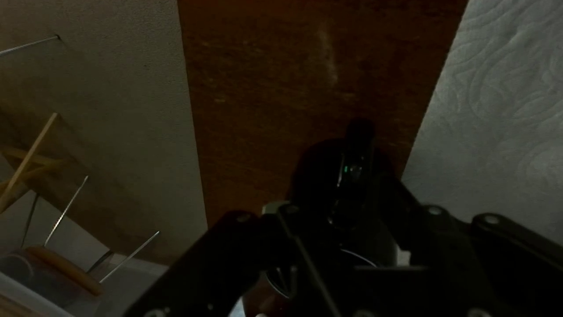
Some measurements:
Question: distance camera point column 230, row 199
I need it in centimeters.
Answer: about 32.7 cm

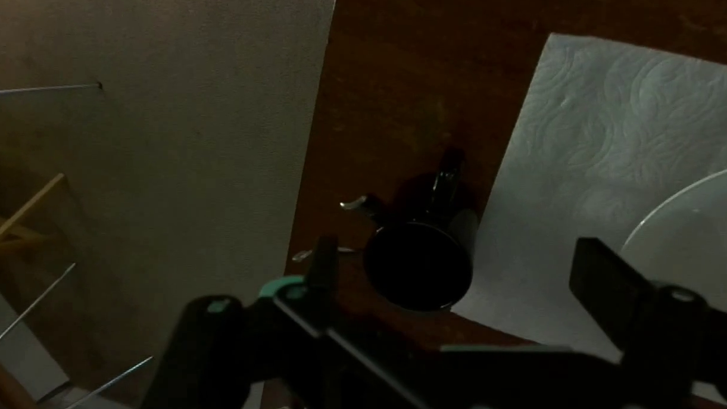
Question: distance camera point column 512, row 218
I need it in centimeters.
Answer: about 38.6 cm

